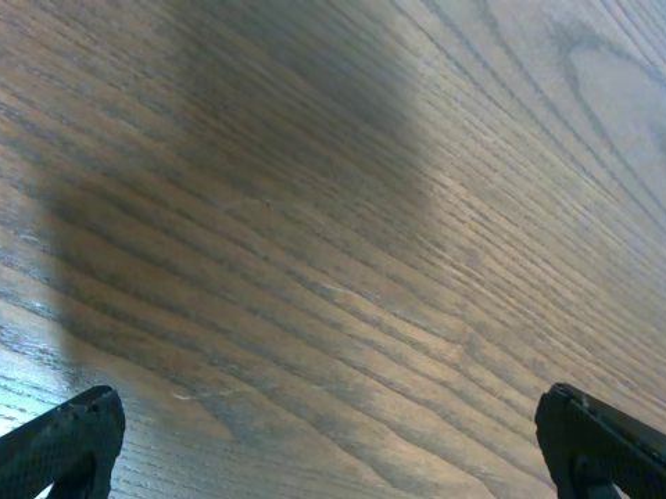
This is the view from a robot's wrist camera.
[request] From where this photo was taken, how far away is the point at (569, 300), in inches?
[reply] 9.9 in
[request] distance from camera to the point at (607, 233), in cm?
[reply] 26.6 cm
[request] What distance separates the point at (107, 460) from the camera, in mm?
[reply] 90 mm
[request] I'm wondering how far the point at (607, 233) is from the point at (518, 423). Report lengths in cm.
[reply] 12.5 cm
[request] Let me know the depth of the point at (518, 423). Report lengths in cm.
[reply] 23.1 cm
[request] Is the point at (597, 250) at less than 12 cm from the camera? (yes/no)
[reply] No
